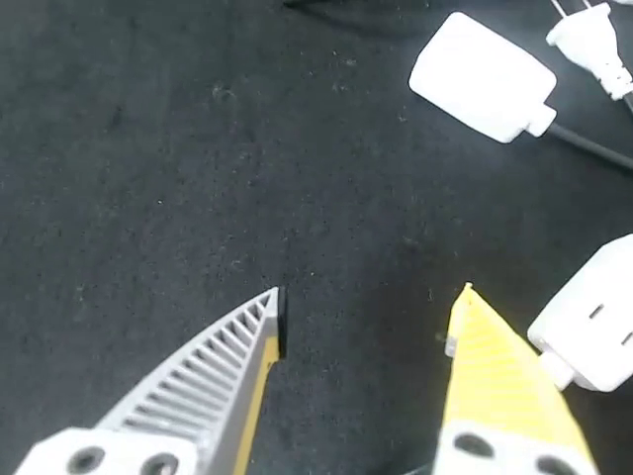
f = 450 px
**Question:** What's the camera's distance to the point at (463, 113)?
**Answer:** About 18.1 cm

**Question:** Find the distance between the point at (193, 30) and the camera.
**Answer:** About 21.8 cm

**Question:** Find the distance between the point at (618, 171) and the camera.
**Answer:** About 17.7 cm

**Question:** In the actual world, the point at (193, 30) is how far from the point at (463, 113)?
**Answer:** About 13.3 cm

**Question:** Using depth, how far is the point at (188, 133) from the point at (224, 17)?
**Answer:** About 6.2 cm

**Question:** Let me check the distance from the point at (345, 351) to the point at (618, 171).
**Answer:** About 12.8 cm

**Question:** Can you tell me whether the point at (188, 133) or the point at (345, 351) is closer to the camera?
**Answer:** The point at (345, 351)

